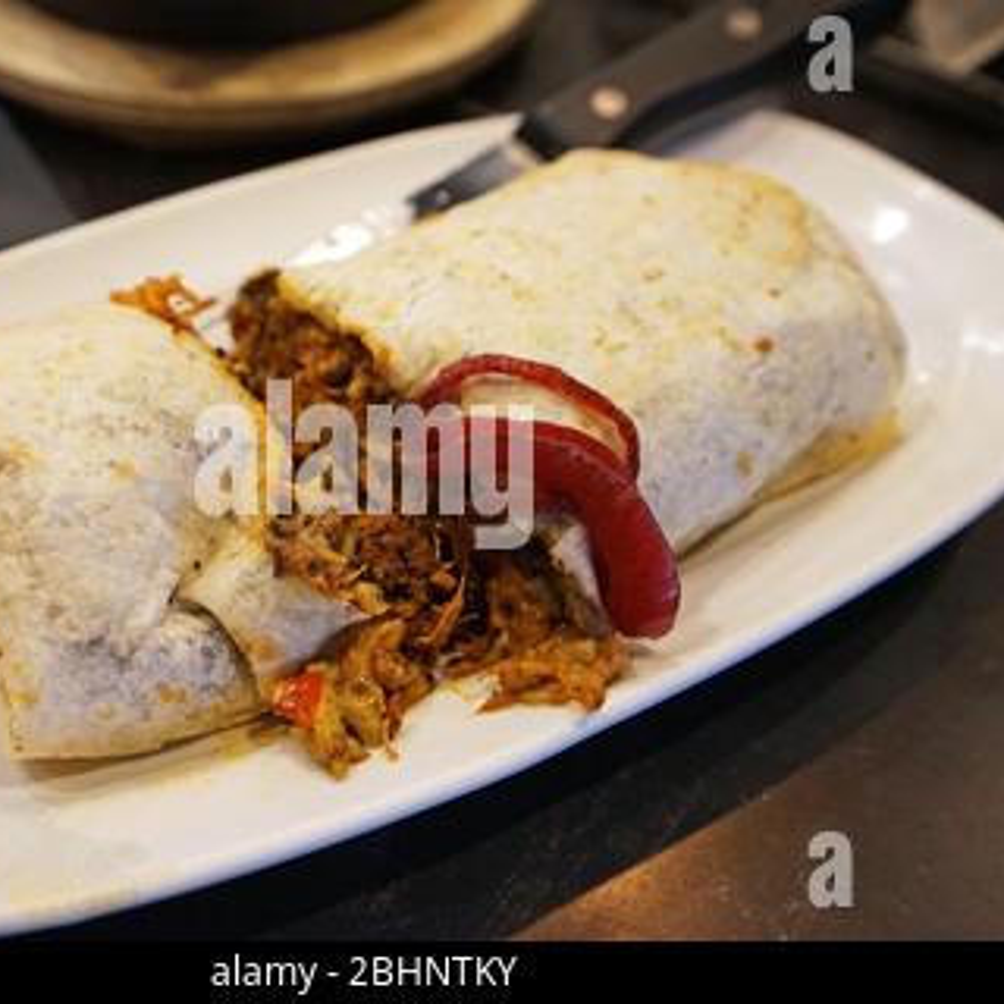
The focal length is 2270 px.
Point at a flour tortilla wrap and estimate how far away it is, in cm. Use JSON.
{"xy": [644, 321], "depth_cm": 42.2}
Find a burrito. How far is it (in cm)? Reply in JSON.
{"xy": [390, 603], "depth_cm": 39.9}
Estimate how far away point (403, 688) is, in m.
0.393
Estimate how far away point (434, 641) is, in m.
0.399
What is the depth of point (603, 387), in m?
0.410
